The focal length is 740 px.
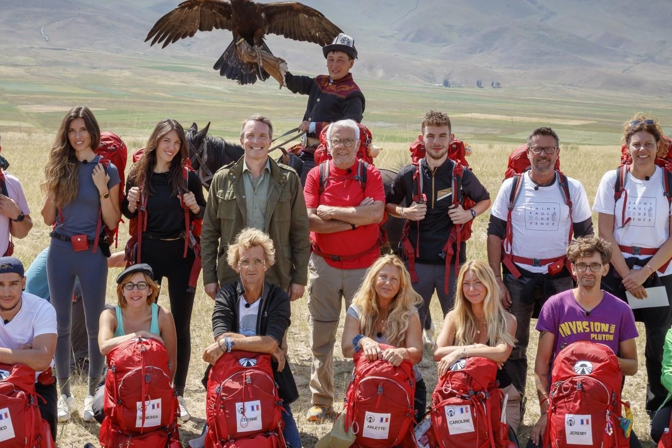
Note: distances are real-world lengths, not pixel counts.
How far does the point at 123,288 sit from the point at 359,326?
162cm

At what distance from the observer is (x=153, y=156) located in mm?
5528

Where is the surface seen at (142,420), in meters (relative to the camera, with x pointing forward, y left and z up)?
(4.58, 1.21, -1.22)

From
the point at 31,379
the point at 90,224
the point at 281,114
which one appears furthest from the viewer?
the point at 281,114

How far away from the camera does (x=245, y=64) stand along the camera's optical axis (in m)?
7.87

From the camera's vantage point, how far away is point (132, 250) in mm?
5620

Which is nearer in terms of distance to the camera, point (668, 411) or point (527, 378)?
point (668, 411)

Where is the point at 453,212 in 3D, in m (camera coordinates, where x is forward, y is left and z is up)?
(5.72, -0.90, 0.09)

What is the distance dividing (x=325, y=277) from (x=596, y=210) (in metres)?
2.08

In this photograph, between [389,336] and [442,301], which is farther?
[442,301]

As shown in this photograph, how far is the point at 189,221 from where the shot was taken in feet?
18.5

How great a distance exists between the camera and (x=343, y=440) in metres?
4.66

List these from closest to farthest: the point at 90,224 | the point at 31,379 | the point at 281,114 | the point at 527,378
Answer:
the point at 31,379
the point at 90,224
the point at 527,378
the point at 281,114

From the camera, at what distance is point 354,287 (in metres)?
5.66

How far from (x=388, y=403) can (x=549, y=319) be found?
4.02 ft

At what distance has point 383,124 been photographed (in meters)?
67.9

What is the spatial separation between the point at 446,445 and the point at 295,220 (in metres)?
1.86

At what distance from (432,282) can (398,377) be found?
4.20 ft

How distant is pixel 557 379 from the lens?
186 inches

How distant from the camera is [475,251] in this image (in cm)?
1077

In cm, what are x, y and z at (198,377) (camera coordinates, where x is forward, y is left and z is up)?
(654, 123, -136)

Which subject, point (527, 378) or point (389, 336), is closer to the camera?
point (389, 336)

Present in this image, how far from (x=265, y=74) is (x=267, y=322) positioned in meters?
3.52
